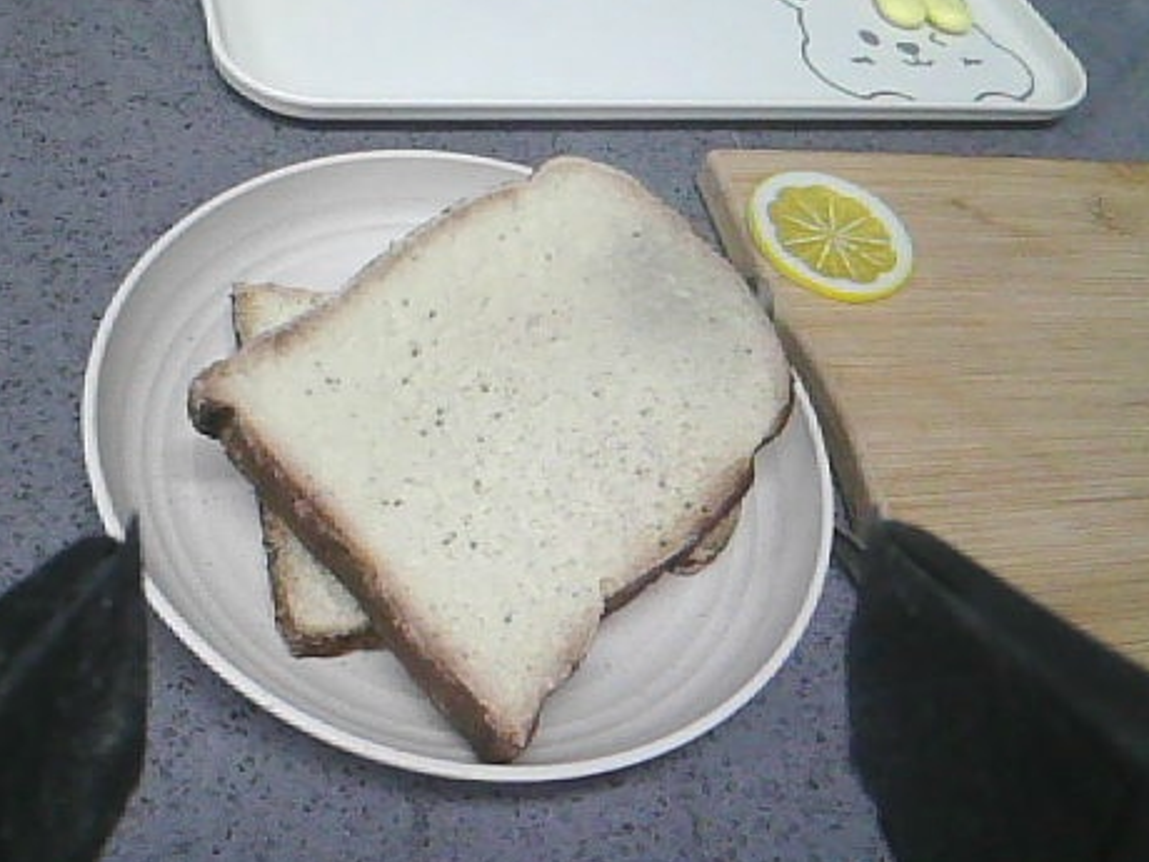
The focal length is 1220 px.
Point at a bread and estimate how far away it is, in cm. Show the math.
Pixel: (518, 416)
Edges: (383, 253), (656, 571)
Apparent span = sqrt((656 - 383)**2 + (571 - 253)**2) = 419 px
True span ~ 10.4 cm
Depth = focal length * true span / apparent span = 1220 * 10.4 / 419 = 30.3 cm
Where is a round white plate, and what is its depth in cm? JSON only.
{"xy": [678, 658], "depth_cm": 31.4}
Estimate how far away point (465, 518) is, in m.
0.285
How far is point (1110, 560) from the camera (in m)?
0.365
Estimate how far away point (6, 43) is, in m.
0.417
